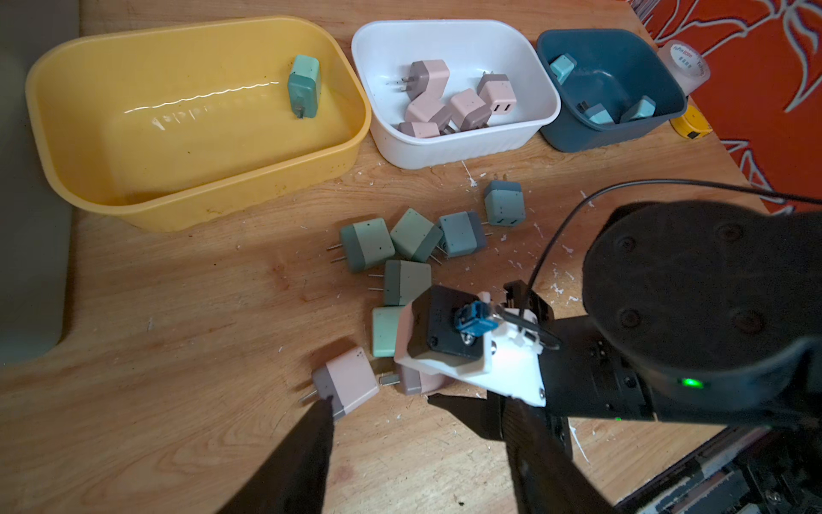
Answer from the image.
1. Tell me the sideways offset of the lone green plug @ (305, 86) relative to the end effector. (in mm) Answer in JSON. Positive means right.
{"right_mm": -116}
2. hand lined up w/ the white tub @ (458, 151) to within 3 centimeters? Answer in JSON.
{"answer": false}
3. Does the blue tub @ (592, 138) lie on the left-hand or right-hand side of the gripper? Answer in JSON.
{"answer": "right"}
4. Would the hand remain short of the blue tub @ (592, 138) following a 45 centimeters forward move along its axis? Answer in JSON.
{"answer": false}
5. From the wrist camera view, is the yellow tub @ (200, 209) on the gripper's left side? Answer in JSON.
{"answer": true}
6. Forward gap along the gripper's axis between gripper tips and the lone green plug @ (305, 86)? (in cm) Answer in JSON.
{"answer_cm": 28.1}
